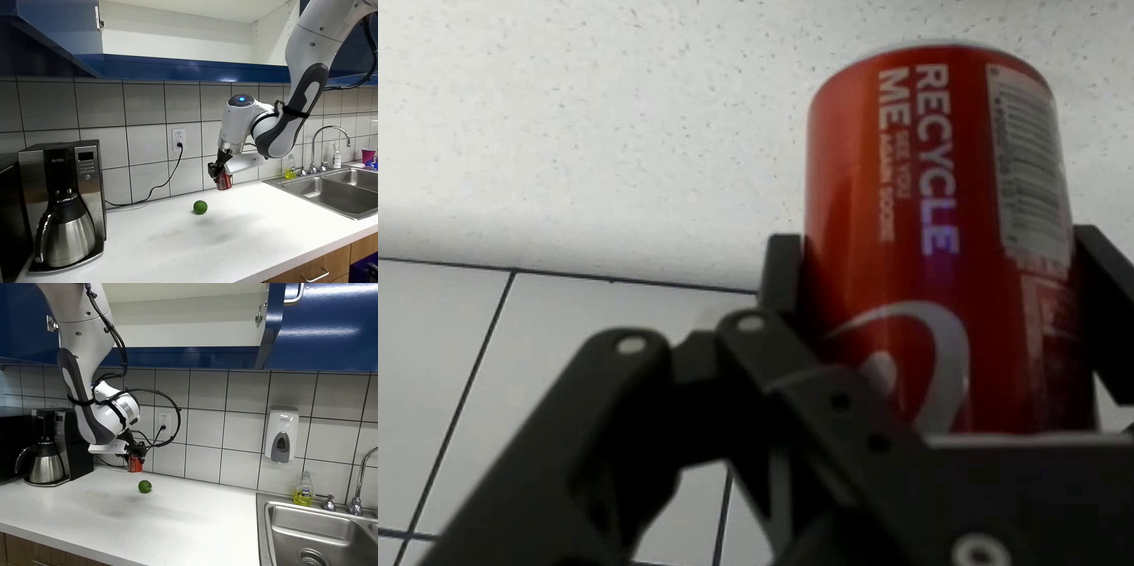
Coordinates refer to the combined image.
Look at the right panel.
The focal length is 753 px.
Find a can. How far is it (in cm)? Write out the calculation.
Position in the image: (931, 218)
Edges: (804, 255), (1071, 231)
Apparent size = sqrt((1071 - 804)^2 + (255 - 231)^2) = 268 px
Physical size: about 5.2 cm
Depth = focal length * physical size / apparent size = 753 * 5.2 / 268 = 14.6 cm
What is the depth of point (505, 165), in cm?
50.4
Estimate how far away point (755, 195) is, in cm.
49.6
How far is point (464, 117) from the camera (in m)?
0.47
